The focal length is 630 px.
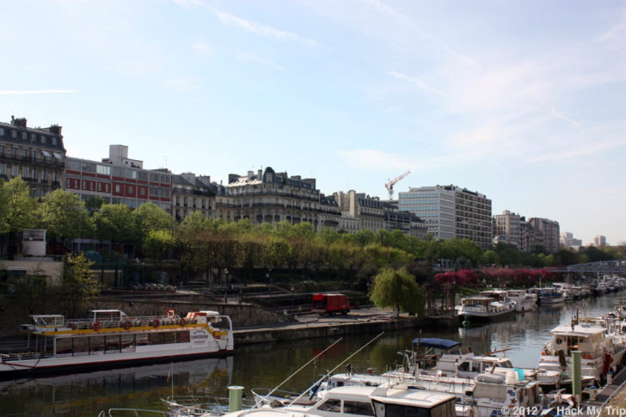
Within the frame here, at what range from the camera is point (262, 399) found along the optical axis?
25969mm

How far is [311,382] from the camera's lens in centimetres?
3506

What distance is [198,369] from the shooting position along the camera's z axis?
1582 inches

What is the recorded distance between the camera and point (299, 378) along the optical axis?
36.1m

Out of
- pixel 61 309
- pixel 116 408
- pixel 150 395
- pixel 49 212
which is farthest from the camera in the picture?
pixel 49 212

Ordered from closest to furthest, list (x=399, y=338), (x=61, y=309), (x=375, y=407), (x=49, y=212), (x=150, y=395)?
(x=375, y=407) → (x=150, y=395) → (x=61, y=309) → (x=399, y=338) → (x=49, y=212)

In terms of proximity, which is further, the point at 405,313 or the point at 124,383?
the point at 405,313

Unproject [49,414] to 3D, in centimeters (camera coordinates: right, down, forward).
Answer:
(-1186, 929, 2839)

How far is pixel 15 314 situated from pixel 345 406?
1261 inches

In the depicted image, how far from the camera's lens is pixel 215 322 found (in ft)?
152

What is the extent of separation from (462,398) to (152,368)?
21.8 metres

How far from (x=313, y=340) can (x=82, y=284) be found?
18667 mm

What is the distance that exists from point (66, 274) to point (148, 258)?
30833 mm

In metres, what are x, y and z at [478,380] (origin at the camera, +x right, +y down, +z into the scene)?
(7.05, 7.32, 26.84)

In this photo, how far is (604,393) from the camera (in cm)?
2884

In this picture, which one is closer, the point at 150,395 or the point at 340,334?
the point at 150,395

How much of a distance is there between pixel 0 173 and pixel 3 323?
3290 centimetres

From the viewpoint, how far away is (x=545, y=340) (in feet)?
184

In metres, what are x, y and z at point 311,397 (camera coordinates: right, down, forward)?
(-0.05, 8.00, 26.67)

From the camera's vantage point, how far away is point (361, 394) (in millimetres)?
20219

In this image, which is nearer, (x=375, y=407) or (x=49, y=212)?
(x=375, y=407)

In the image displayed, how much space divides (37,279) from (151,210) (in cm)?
3329

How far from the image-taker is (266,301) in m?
63.5
